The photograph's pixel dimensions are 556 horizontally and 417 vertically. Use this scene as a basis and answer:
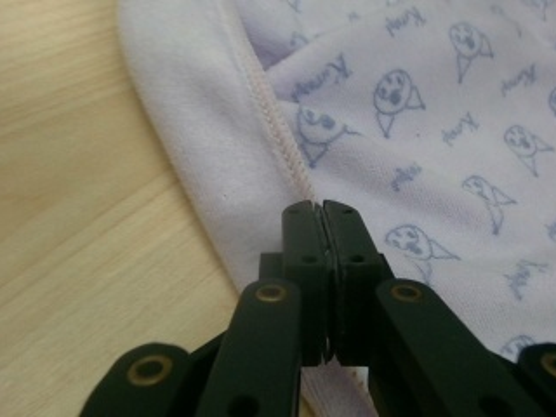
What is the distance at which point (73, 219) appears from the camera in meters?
0.114

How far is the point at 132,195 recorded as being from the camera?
0.123 m

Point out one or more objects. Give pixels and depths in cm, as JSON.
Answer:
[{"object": "garment", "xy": [476, 131], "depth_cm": 18.1}]

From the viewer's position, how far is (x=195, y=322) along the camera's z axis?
0.110m

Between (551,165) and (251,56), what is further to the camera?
(551,165)

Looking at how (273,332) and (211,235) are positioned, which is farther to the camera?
(211,235)

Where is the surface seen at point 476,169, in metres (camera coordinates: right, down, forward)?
(0.090, -0.018, 0.170)

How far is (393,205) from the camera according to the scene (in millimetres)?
140

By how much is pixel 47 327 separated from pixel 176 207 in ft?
0.158

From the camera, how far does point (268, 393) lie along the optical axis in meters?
0.049

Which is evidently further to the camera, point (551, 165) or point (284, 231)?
point (551, 165)

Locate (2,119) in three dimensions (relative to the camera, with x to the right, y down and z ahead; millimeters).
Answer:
(-90, -29, 122)

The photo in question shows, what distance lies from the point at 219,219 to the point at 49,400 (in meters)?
0.061

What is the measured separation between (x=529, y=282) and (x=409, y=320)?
0.101 metres

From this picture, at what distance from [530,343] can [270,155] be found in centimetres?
10.5

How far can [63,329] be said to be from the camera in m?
0.100

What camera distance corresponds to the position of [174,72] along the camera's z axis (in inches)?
4.57

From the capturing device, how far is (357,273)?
0.252 ft
